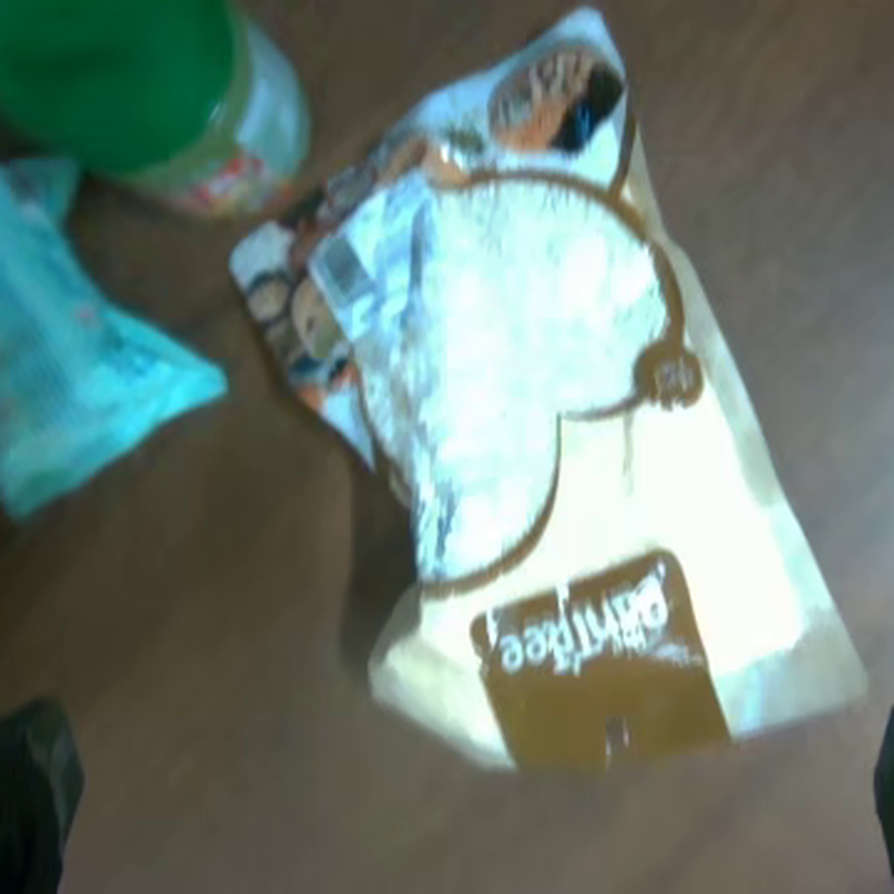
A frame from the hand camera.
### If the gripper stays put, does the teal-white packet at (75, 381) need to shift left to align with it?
no

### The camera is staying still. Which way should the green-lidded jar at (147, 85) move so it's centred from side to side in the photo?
right

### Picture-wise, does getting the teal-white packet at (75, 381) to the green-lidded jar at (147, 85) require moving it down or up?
up

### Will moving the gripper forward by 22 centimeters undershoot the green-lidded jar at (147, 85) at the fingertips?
no

